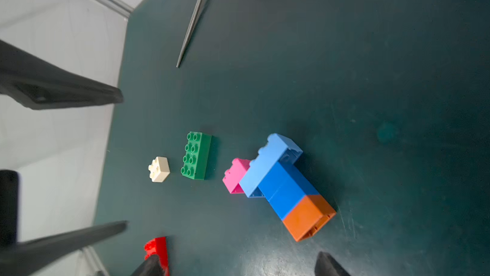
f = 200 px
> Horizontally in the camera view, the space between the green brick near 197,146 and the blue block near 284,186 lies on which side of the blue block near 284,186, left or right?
left
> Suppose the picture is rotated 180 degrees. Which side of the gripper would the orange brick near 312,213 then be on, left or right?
left
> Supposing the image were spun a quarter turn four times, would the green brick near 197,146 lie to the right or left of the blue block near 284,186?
left
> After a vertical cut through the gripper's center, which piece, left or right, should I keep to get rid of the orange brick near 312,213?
left
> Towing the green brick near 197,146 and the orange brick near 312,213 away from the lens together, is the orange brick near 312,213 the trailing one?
yes
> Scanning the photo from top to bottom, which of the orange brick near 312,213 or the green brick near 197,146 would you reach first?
the green brick
